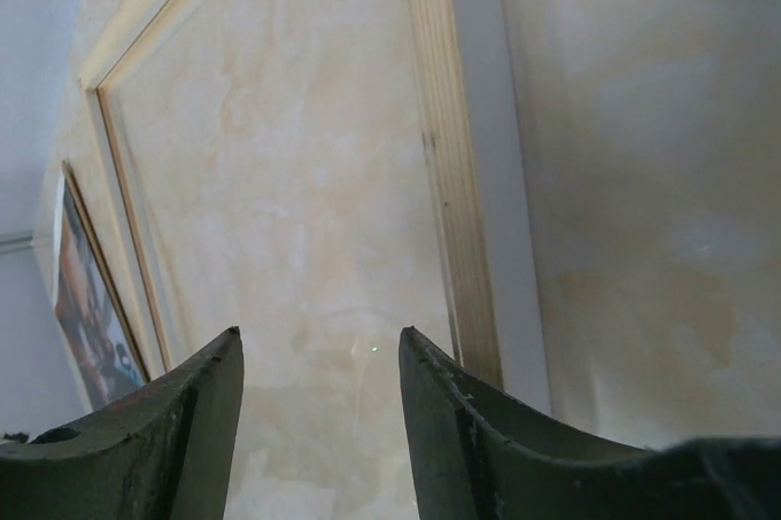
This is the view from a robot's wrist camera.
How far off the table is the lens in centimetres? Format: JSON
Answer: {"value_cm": 12.3}
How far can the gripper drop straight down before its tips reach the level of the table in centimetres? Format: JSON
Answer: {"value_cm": 4.3}
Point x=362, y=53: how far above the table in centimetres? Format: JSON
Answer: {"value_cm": 0.0}
